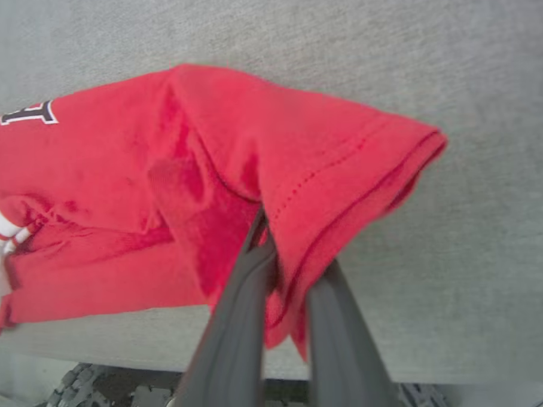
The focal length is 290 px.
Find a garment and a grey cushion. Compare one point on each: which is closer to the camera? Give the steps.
Garment: pixel (91, 195), depth ≈ 19.1 cm
Grey cushion: pixel (508, 274), depth ≈ 11.7 cm
Compare the depths: 11.7 < 19.1
Closer: grey cushion
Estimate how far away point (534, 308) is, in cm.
11.4
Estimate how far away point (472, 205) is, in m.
0.122
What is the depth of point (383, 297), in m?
0.137
